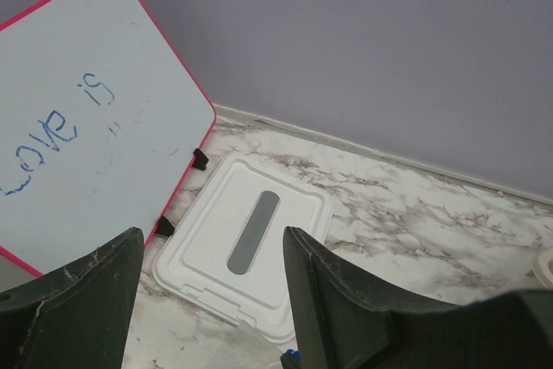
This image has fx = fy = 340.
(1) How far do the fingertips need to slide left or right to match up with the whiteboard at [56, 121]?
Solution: 197 mm to the left
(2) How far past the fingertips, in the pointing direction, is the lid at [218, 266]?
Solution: 147 mm
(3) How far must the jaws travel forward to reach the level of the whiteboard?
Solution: 239 mm
